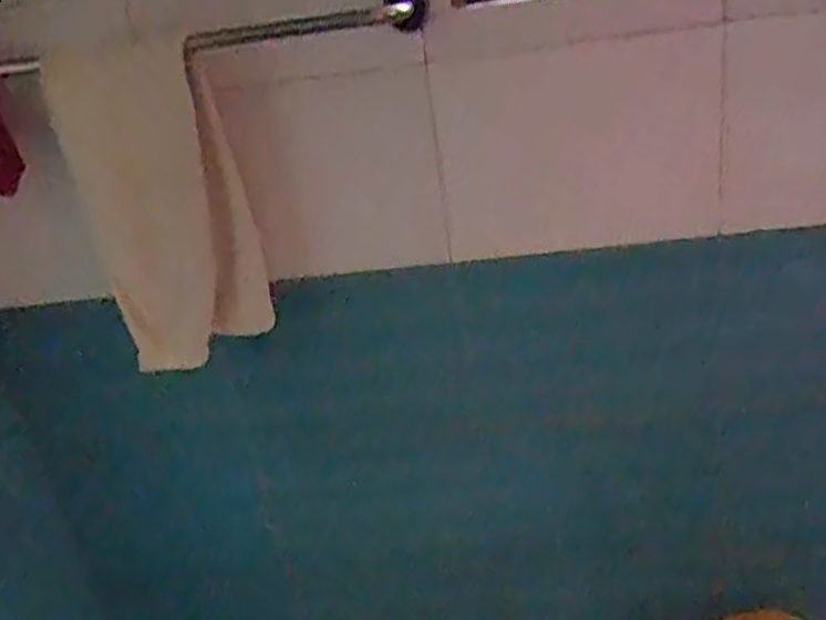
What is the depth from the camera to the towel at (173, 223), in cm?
91.7
